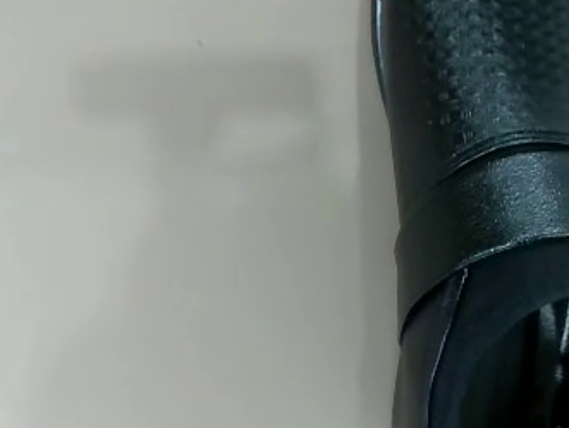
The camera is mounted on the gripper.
is the point at [463, 158] more distant from the lens than the point at [232, 93]
=> No.
What's the spatial distance between the point at [112, 117] and the point at [463, 158]?
=> Looks like 4.9 inches.
Which object has the greater depth, the point at [241, 2] or the point at [566, 188]?
=> The point at [241, 2].
How far does the point at [198, 169] lie from the point of view of this shot?
=> Approximately 8.5 inches.
How far does the camera sit from the point at [112, 117]?
=> The depth is 8.4 inches.
Work out how far the point at [439, 341] is from the camera's viewpoint.
=> Around 5.7 inches.
How far is the point at [198, 169] to the point at [232, 93]?
=> Somewhere around 1.1 inches.
